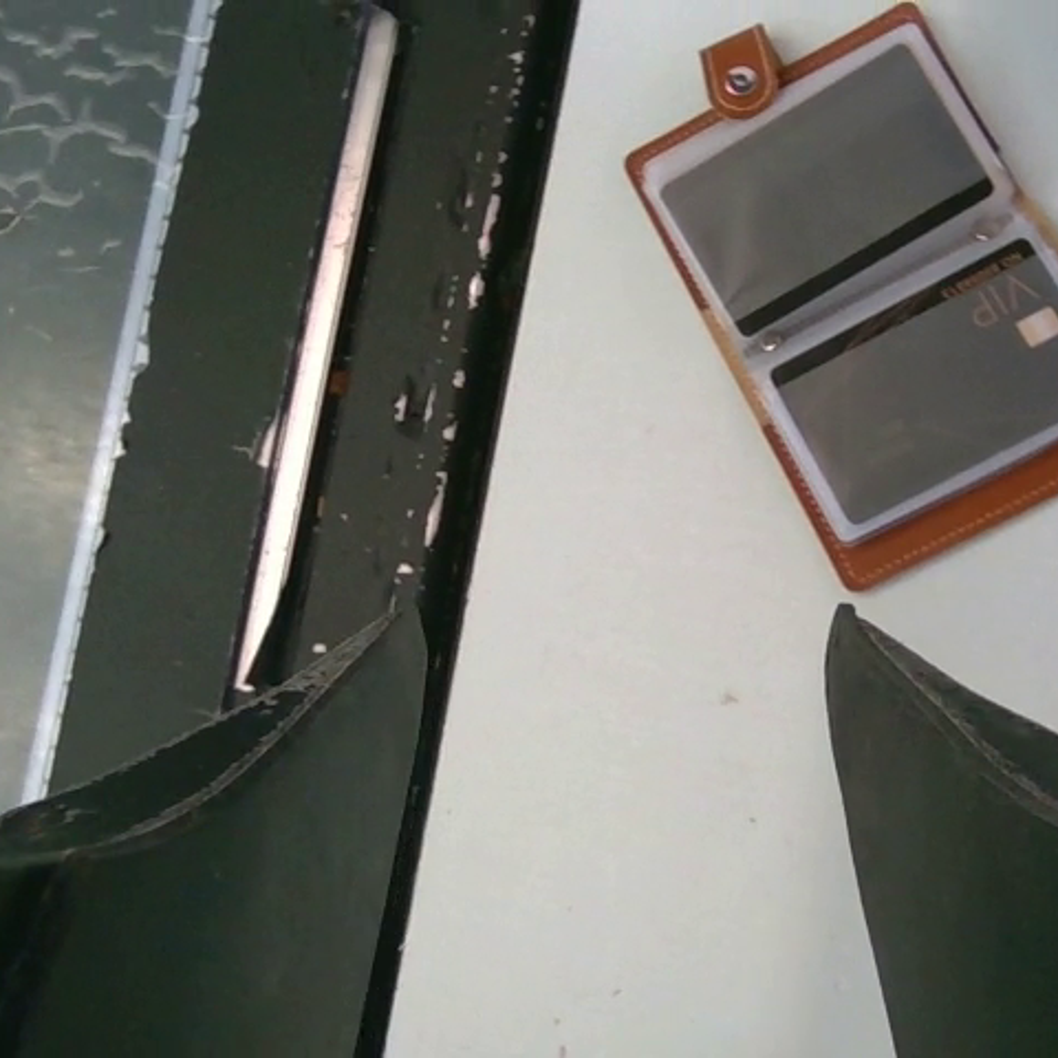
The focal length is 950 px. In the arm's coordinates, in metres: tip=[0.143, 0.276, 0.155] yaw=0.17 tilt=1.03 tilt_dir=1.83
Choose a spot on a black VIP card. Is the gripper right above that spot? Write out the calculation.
Black VIP card: at (970, 373)
Going straight down, the gripper lands at: (699, 646)
Gap right in the image ≈ 0.081 m
Gap up in the image ≈ 0.078 m
Image right, in the arm's axes = (cos(yaw), sin(yaw)) = (cos(0.17), sin(0.17)) = (0.986, 0.169)
Image up, in the arm's axes = (-sin(yaw), cos(yaw)) = (-0.169, 0.986)
Move = gap right × image right + gap up × image up = 0.081 × (0.986, 0.169) + 0.078 × (-0.169, 0.986) = (0.067, 0.091) m
Goal = tip + move = (0.143, 0.276) + (0.067, 0.091) = (0.210, 0.367) m
Length of the move = √(0.067² + 0.091²) = 0.113 m
Lined up (within 0.02 m)? 0.113 ≥ 0.02, so no
